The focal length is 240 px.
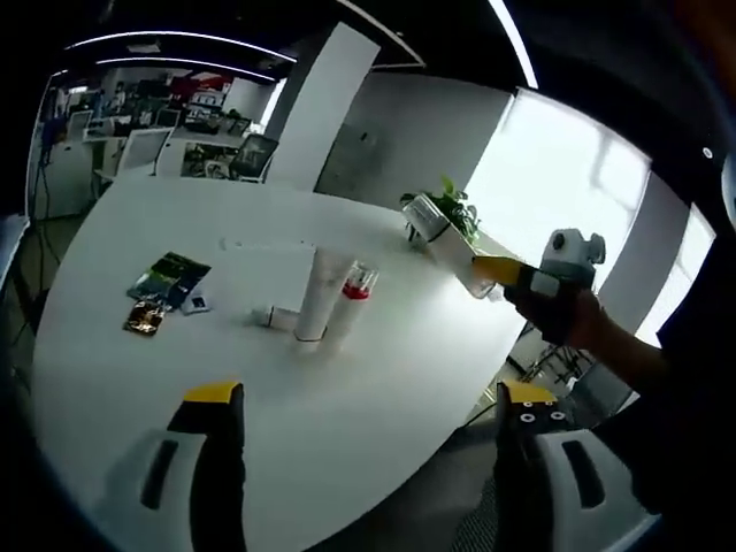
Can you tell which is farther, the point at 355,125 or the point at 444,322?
the point at 355,125

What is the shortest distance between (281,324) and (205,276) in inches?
7.48

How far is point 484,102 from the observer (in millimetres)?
2071

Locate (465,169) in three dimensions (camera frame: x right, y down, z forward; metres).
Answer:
(1.030, -1.185, 2.371)

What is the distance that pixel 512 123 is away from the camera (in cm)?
195.2

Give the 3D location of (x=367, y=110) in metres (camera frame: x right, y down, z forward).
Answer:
(-0.078, -2.595, 3.171)

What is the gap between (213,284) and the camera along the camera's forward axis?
15.22 inches

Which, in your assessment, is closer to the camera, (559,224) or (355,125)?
(559,224)

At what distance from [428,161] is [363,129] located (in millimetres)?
1320

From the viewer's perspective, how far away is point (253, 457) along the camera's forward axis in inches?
7.62

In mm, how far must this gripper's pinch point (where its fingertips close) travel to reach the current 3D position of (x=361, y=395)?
256

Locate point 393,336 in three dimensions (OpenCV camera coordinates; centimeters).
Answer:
(4.5, 12.7, 50.3)

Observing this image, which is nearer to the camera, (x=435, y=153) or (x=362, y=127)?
(x=435, y=153)

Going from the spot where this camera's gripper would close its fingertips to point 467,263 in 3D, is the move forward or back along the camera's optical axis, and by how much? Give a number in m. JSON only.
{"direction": "forward", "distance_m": 0.099}

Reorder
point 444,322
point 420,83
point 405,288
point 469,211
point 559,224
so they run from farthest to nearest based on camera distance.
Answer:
1. point 420,83
2. point 559,224
3. point 469,211
4. point 405,288
5. point 444,322

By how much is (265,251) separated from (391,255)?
0.477 meters

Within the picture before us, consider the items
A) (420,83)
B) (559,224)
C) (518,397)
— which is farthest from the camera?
(420,83)

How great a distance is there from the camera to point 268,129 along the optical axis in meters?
2.470

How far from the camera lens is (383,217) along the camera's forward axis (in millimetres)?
1370

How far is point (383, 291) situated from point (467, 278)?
0.430 metres

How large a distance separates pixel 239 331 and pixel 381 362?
0.251 metres

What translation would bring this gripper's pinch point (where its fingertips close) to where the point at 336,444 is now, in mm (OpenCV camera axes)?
(-44, 166, 131)

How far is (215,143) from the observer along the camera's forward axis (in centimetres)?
166.5

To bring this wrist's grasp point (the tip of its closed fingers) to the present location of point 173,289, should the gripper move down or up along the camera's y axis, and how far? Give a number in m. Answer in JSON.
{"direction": "up", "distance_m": 0.028}

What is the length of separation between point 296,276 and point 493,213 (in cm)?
236.0

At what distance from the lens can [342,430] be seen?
0.277 meters

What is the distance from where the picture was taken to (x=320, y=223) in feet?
2.863
